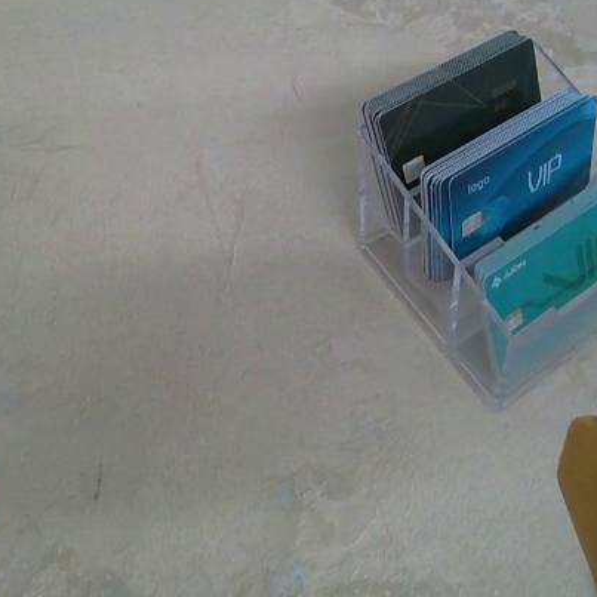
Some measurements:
Prompt: Would pushing the black cards at <462, 108> to the left, as seen from the camera, move it toward the teal-green cards at <566, 264>?
Response: No.

Prompt: To crop this photo so the teal-green cards at <566, 264> stays in but the black cards at <462, 108> is cut off, which side should I trim from, right or left?
Response: Left.

Prompt: Turned upside down, would this picture show the blue cards at <522, 182> on the gripper's left?
Response: Yes.

Prompt: After a horizontal flip (left swapped with right), which half of the image would the blue cards at <522, 182> be in, left or right?
Response: Left.

